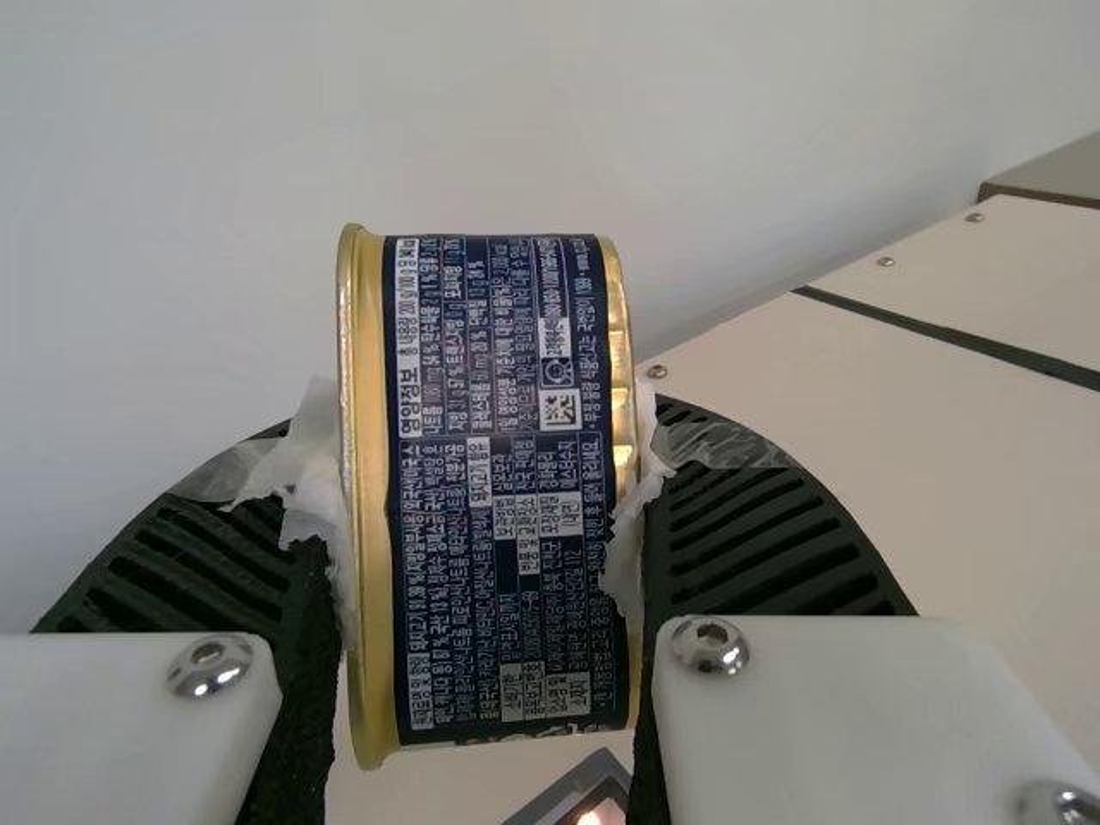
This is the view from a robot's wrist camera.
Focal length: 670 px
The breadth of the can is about 42 mm.
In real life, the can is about 77 mm long.
